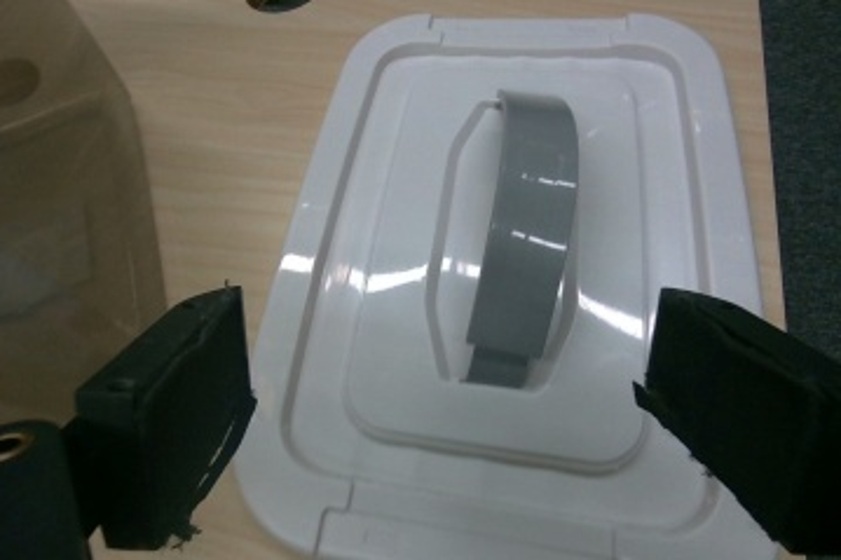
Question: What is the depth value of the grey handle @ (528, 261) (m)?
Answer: 0.156

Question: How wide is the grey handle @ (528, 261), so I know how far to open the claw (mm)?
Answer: 25

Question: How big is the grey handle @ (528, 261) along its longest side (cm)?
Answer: 10.3

